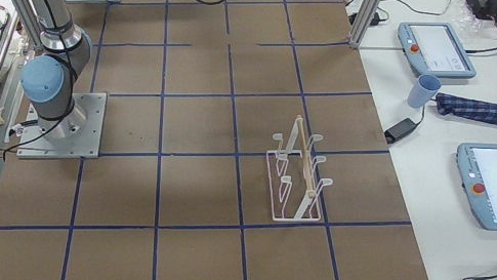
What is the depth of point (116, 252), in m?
1.03
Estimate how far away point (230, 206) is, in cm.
109.3
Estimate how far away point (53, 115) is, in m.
1.10
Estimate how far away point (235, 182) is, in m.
1.13
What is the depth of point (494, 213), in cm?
112.8
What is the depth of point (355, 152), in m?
1.18
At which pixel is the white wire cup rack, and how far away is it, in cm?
(294, 190), 111.6 cm
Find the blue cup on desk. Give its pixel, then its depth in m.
(427, 85), 1.311 m
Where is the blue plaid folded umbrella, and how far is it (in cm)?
(447, 104), 132.9 cm
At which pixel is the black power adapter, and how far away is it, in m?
(395, 132), 1.285 m
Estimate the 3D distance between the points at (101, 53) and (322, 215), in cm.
96.0
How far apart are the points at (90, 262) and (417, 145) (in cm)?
112.0
